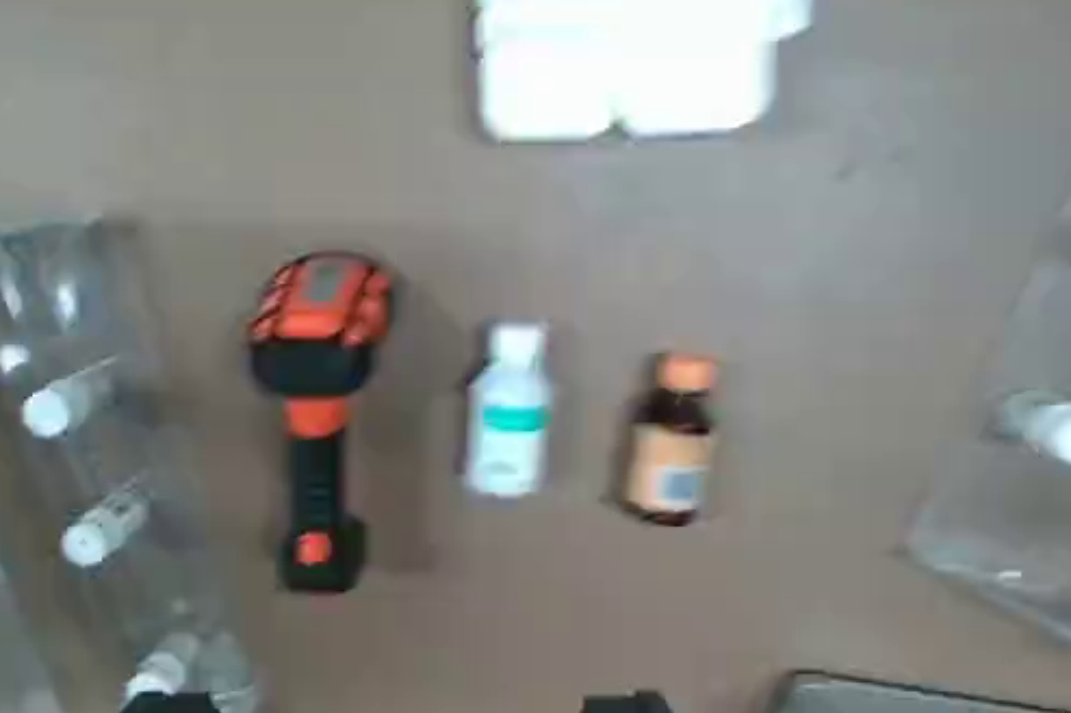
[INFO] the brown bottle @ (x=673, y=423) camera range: 50.5 centimetres
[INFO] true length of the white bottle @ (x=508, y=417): 10.3 centimetres
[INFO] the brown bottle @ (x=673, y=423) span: 10.1 centimetres
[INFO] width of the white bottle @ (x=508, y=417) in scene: 4.7 centimetres
